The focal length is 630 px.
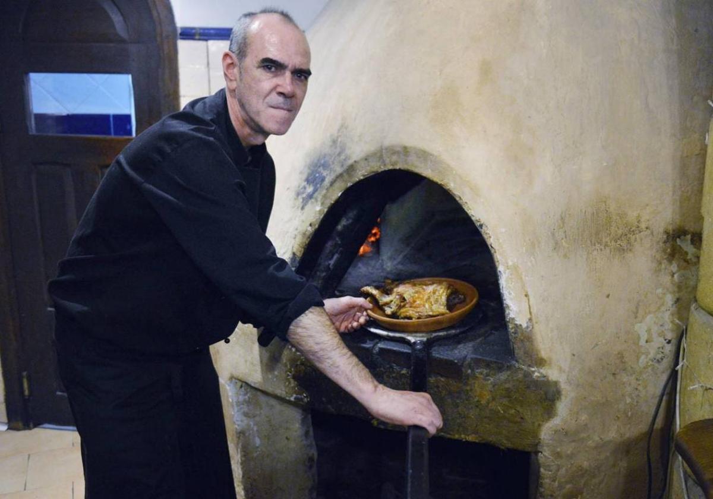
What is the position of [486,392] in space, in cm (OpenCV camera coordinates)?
(44, 48, 212)

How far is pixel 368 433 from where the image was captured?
2996mm

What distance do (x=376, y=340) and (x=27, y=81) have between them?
7.96ft

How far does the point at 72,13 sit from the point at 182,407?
7.38 feet

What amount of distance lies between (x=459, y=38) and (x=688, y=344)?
1248 millimetres

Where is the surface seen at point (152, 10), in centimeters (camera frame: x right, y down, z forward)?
(-101, -118, 313)

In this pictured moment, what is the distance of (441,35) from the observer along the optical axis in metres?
2.20

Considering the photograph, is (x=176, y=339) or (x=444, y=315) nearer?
(x=176, y=339)

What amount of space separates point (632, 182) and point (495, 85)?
0.54 meters

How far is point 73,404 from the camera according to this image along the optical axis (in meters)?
1.89

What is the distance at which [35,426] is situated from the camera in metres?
3.82

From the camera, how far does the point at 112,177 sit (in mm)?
1707

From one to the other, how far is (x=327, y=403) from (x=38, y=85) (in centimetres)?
236

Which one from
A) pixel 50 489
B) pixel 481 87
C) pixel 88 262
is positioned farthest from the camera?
pixel 50 489

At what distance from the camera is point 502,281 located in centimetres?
205

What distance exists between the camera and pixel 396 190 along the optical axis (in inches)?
107

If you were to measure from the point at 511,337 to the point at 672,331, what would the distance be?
0.55 metres

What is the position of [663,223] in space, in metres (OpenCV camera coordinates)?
(1.01, -0.08, 2.07)

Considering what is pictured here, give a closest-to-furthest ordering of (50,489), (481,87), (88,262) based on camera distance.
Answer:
(88,262) → (481,87) → (50,489)

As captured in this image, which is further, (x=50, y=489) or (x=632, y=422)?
(x=50, y=489)

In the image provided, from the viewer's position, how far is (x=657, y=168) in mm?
2055

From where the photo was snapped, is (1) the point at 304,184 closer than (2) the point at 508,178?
No

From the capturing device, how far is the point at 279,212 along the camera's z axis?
254cm
